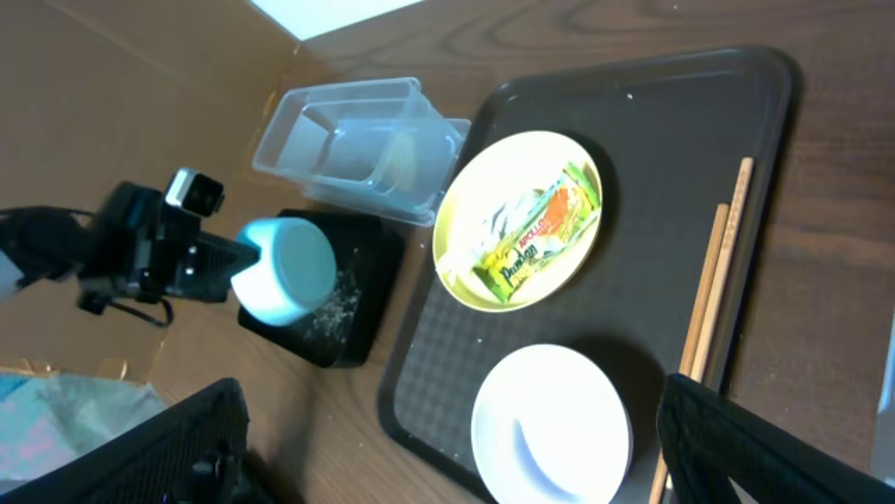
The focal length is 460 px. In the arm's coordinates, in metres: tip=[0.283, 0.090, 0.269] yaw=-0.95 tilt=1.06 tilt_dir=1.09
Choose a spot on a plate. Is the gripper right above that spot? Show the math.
Plate: at (551, 426)
Spot straight below the gripper: (715, 459)
Error right in the picture ≈ -0.108 m
Error up in the picture ≈ 0.027 m
Picture right, in the arm's axes = (cos(yaw), sin(yaw)) = (cos(-0.95), sin(-0.95)) = (0.582, -0.813)
Picture up, in the arm's axes = (-sin(yaw), cos(yaw)) = (0.813, 0.582)
Move = error right × picture right + error up × picture up = -0.108 × (0.582, -0.813) + 0.027 × (0.813, 0.582) = (-0.041, 0.104) m
New position = tip + move = (0.283, 0.090) + (-0.041, 0.104) = (0.242, 0.194) m
Distance to move = √((-0.041)² + 0.104²) = 0.112 m
Lined up (within 0.02 m)? 0.112 ≥ 0.02, so no
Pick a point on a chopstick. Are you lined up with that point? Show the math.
Chopstick: at (729, 214)
Spot straight below the gripper: (715, 459)
Error right in the picture ≈ 0.047 m
Error up in the picture ≈ 0.159 m
Picture right, in the arm's axes = (cos(yaw), sin(yaw)) = (cos(-0.95), sin(-0.95)) = (0.582, -0.813)
Picture up, in the arm's axes = (-sin(yaw), cos(yaw)) = (0.813, 0.582)
Move = error right × picture right + error up × picture up = 0.047 × (0.582, -0.813) + 0.159 × (0.813, 0.582) = (0.157, 0.054) m
New position = tip + move = (0.283, 0.090) + (0.157, 0.054) = (0.440, 0.144) m
Distance to move = √(0.157² + 0.054²) = 0.166 m
Lined up (within 0.02 m)? 0.166 ≥ 0.02, so no
